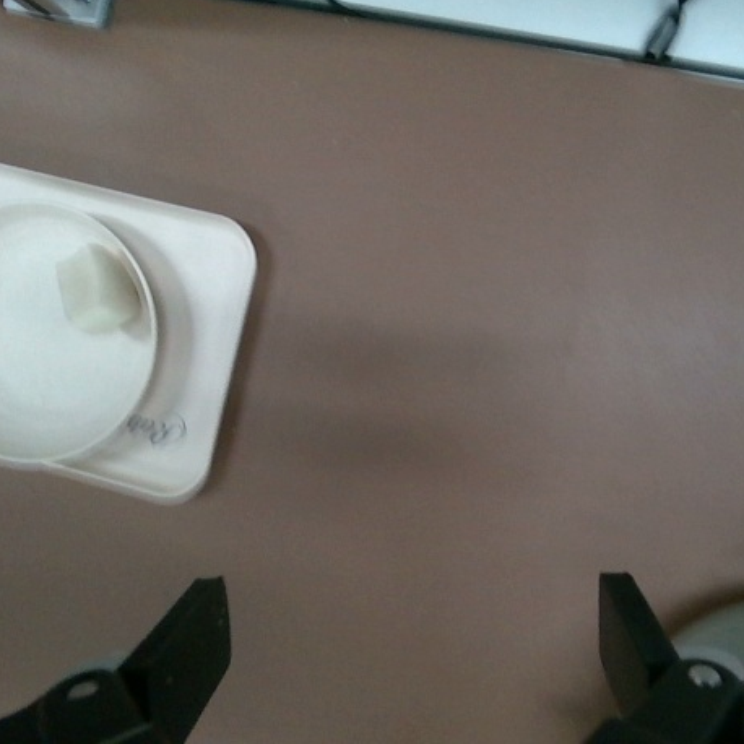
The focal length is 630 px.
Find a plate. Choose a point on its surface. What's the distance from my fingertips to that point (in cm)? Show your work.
Where the fingertips would meet: at (414, 585), depth ≈ 16.4 cm
Plate: at (31, 387), depth ≈ 49.7 cm
Forward = object depth − fingertip depth = 49.7 − 16.4 = 33.3 cm
Right of the fingertips ≈ -32.7 cm
Down from the fingertips ≈ -3.5 cm
Total distance = √(forward² + right² + down²) = √(33.3² + (-32.7)² + (-3.5)²) = 46.8 cm
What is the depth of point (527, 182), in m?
0.462
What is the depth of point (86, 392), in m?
0.493
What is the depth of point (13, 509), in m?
0.502
